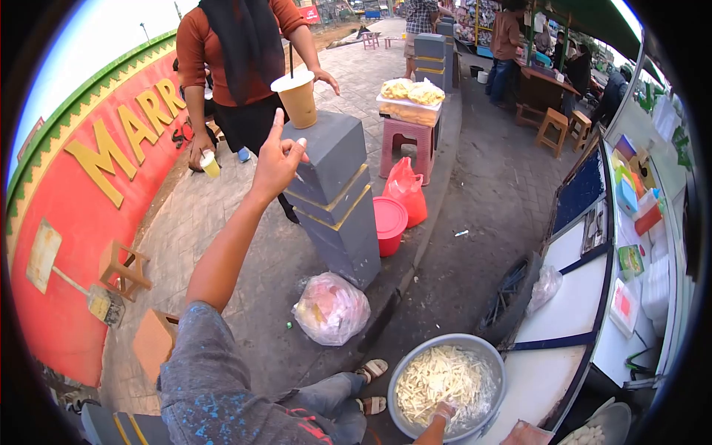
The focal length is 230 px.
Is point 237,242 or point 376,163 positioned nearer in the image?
point 237,242

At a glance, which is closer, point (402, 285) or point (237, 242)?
point (237, 242)

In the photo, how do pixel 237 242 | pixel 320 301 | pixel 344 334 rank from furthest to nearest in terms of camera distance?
pixel 320 301
pixel 344 334
pixel 237 242

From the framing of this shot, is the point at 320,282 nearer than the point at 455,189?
Yes

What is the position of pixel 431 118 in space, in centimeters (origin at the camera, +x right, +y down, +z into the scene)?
(43.2, -59.1, 111.3)

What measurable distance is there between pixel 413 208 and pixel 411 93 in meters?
0.64

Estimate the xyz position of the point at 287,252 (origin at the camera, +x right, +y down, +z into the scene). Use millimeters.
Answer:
(-406, 167, 1347)

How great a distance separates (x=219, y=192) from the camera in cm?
177.1

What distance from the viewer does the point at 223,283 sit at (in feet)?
1.03

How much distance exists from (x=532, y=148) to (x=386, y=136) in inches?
76.84

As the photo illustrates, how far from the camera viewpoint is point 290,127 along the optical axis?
0.48 meters

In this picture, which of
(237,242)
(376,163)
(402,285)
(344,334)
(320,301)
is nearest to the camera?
(237,242)

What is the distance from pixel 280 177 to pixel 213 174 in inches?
29.06

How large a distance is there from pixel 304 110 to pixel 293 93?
0.148 feet

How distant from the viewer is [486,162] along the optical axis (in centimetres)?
192.2

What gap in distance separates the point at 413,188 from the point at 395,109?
509 mm

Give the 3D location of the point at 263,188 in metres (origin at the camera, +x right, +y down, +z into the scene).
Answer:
(-0.132, -0.054, 0.314)

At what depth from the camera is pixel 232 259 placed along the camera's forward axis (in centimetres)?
31.5

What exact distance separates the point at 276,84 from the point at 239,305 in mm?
1292

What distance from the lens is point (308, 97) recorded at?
406 millimetres

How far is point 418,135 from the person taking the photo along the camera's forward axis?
1215 mm

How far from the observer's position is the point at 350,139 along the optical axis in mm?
481

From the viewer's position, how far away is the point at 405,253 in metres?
1.23
